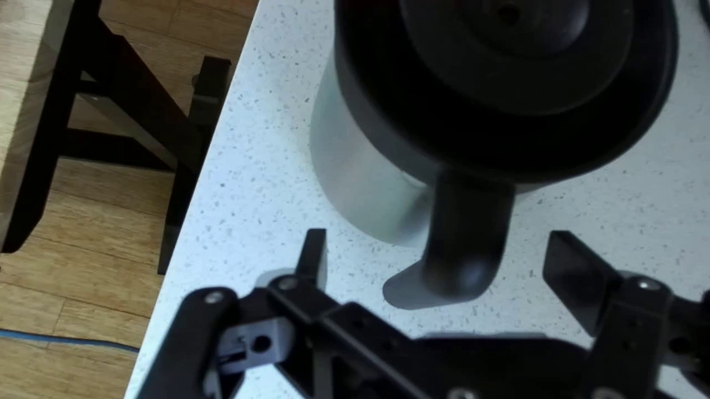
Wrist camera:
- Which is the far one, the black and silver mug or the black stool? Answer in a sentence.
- When the black and silver mug and the black stool are compared by camera distance, the farther is the black stool.
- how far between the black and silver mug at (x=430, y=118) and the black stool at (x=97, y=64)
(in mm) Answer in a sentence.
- A straight line from the black and silver mug at (x=430, y=118) to the black stool at (x=97, y=64) would be 585mm long.
